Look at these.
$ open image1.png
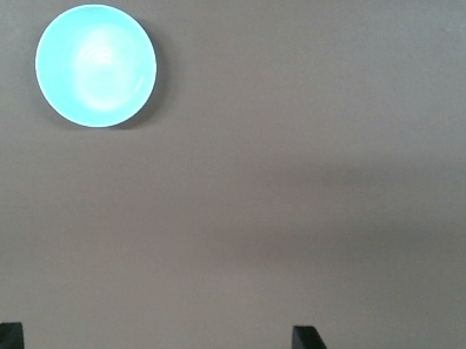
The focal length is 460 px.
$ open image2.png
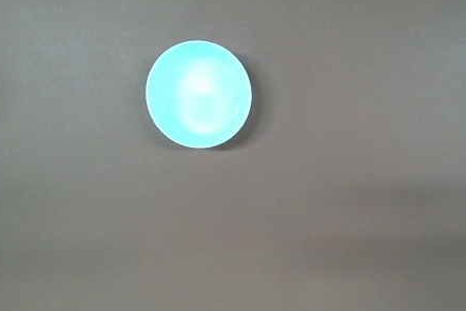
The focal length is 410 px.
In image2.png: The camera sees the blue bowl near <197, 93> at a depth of 49.7 centimetres.
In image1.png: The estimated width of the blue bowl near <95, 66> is 12.3 centimetres.
